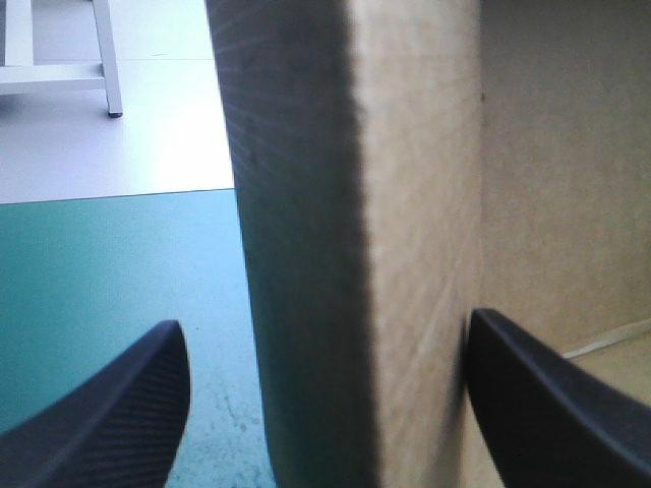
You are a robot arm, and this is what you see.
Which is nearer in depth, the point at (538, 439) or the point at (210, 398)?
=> The point at (538, 439).
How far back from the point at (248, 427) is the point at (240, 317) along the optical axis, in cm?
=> About 7.2 cm.
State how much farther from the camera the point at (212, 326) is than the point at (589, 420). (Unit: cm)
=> About 40.9 cm.
